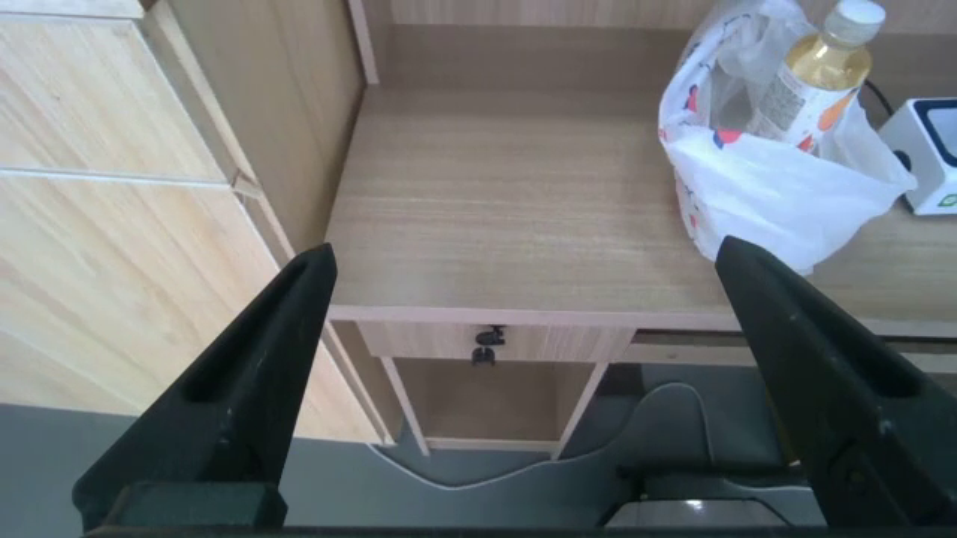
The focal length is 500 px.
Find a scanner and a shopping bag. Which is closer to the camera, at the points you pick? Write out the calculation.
Scanner: pixel (933, 150), depth ≈ 49.2 cm
Shopping bag: pixel (778, 178), depth ≈ 40.4 cm
Comparison: 40.4 < 49.2
Closer: shopping bag
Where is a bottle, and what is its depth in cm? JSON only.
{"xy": [815, 60], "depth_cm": 43.9}
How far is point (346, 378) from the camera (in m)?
0.715
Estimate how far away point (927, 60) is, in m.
0.676
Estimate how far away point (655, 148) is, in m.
0.573
